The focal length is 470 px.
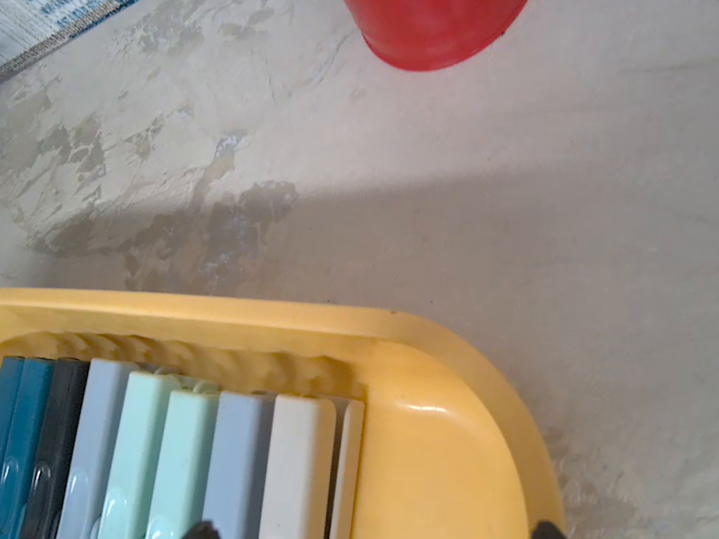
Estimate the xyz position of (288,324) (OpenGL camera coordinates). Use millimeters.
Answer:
(-22, -16, -145)

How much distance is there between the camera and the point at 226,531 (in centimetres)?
17.7

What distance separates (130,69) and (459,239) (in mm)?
281

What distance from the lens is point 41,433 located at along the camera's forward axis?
0.24 metres

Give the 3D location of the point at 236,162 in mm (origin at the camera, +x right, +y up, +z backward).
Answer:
(-71, 57, -276)

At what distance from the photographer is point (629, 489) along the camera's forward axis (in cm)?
15.4

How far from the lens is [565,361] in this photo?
173mm

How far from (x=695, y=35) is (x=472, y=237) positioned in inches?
4.33

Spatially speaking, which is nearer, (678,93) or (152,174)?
(678,93)

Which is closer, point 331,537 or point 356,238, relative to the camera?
point 331,537

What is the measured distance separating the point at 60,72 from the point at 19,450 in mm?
286

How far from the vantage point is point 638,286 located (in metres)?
0.17

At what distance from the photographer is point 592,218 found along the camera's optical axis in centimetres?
18.2

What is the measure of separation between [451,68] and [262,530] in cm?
20.5

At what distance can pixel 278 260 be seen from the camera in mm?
246

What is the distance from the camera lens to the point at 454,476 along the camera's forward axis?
0.18 m

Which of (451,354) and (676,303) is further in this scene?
(676,303)
